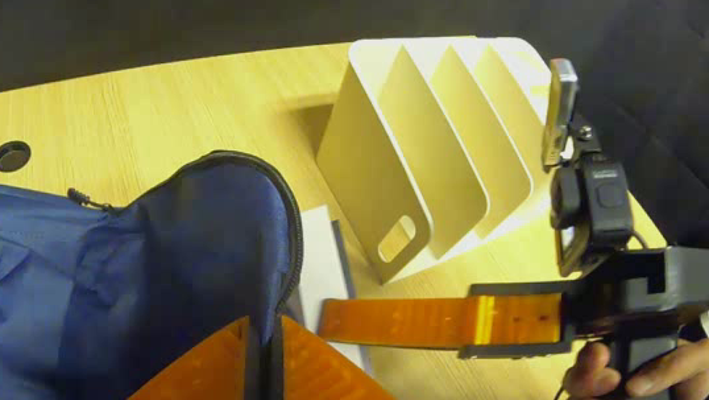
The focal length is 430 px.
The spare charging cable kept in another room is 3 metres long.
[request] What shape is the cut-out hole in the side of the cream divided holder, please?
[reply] The hole is an elongated oval with rounded ends.
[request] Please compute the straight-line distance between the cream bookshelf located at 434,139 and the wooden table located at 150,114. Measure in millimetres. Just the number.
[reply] 383
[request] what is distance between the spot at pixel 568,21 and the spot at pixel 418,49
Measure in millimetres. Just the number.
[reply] 874
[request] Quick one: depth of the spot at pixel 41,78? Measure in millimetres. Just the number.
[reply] 463
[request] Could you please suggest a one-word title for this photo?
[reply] Tabletop
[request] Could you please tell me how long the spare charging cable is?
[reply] 3 metres
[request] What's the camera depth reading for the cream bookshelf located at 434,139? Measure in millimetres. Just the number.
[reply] 479
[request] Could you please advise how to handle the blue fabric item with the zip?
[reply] Please grip a fold of the fabric gently and avoid snagging the zip.
